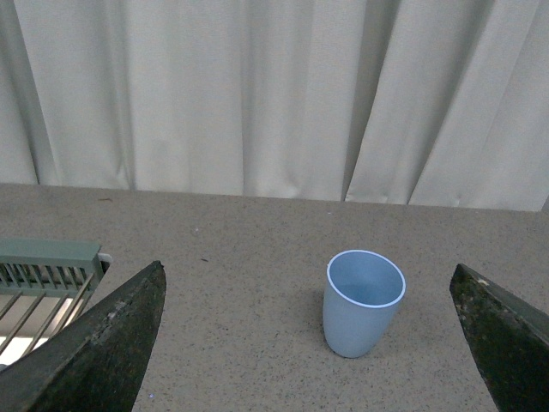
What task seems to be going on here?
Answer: The gripper seems to be about to pick up the blue cup, perhaps to put it in the slatted rack on the left.
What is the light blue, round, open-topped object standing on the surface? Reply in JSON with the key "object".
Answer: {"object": "cup"}
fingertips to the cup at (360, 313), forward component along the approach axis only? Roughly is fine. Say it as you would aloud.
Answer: fifteen centimetres
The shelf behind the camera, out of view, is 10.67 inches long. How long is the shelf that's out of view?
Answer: The shelf is 10.67 inches long.
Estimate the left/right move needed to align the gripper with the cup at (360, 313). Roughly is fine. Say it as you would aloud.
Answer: seven centimetres right
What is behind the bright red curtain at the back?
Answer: The curtain is pale grey, not red; what's behind it can't be seen.
